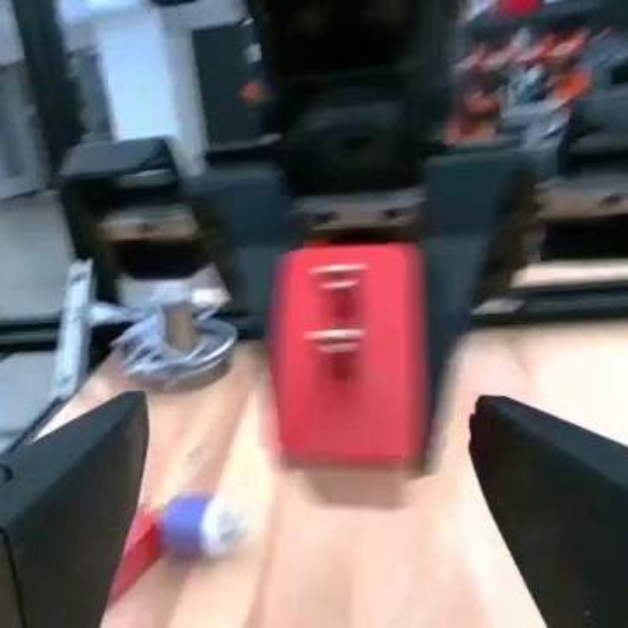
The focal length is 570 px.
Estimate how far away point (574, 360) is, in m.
0.478
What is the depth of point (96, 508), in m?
0.081
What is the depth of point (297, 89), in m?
0.176
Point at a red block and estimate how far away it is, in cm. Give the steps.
Pixel: (346, 356)
Opposite edges: (343, 246), (351, 465)
Span in the image = sqrt((351 - 343)**2 + (465 - 246)**2) = 219 px
Actual span ~ 4.4 cm
Distance = focal length * actual span / span in the image = 570 * 4.4 / 219 = 11.5 cm
